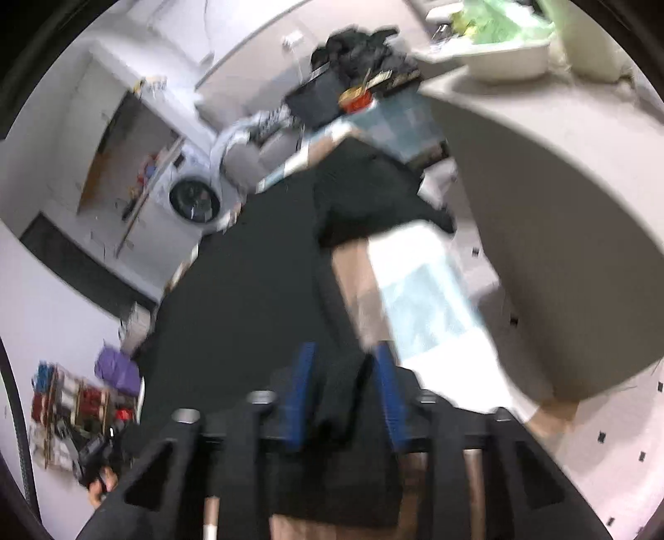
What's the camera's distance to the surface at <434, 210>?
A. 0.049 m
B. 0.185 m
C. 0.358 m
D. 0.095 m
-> B
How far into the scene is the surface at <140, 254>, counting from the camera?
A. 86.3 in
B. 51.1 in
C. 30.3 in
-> A
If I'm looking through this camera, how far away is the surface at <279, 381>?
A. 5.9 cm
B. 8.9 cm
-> B
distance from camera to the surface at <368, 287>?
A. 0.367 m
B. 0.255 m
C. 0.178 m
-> C
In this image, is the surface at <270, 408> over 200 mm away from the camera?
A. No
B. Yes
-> A
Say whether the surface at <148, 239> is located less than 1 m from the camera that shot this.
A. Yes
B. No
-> B
